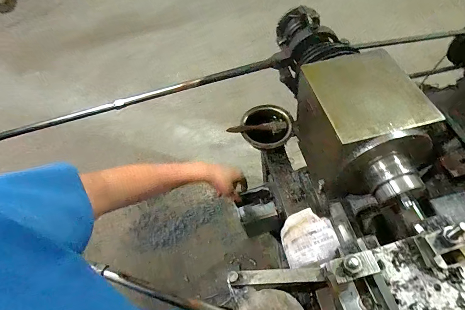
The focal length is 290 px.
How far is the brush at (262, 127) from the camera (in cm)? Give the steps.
Edge pixels: (226, 131), (287, 124)
Physical span across the line of sight ≈ 15.3 cm
Apparent span = sqrt((287 - 226)^2 + (131 - 124)^2) = 61 px
Distance = focal length * physical span / apparent span = 290 * 15.3 / 61 = 72.7 cm
